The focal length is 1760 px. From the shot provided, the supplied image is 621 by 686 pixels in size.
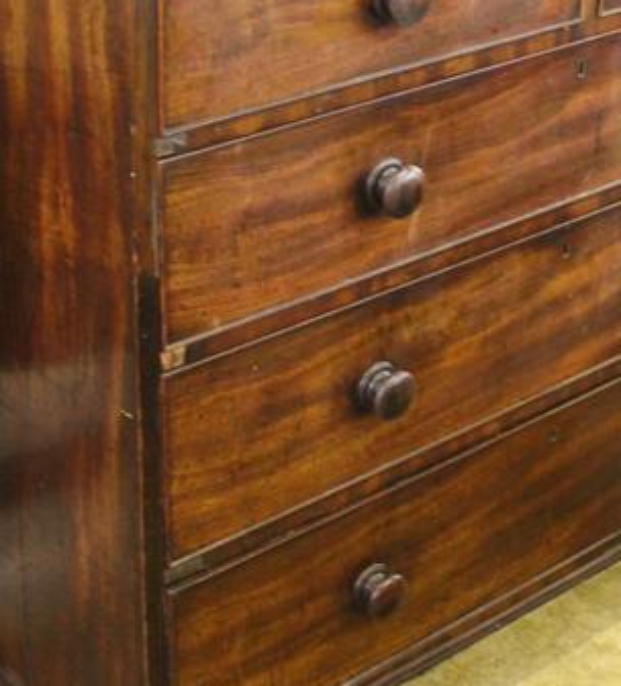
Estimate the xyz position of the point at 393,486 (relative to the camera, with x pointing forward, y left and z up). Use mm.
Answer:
(2081, -98, -171)

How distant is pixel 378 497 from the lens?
2.07m

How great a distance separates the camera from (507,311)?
211cm

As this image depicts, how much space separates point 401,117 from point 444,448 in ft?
1.51

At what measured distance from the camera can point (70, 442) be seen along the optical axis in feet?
6.22

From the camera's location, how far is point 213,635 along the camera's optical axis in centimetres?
196

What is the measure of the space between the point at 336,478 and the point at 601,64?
0.58 metres

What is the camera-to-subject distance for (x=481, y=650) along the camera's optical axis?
2.52 m

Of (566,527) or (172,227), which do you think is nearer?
(172,227)

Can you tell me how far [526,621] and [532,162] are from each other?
0.83 m

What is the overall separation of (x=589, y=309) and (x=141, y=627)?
2.37 ft

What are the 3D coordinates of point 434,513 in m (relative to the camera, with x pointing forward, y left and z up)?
(2.16, -0.15, -0.21)

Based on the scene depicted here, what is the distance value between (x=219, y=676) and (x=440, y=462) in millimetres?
375

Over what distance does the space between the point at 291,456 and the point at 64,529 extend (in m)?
0.27

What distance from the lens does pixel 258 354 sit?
6.03 feet

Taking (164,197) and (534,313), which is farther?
(534,313)

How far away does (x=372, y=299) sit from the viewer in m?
1.93

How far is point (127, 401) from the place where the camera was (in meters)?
1.77

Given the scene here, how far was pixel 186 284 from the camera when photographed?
1.73 metres

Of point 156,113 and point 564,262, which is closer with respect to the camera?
point 156,113

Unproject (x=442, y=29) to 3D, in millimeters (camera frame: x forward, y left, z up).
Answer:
(1848, -139, 332)
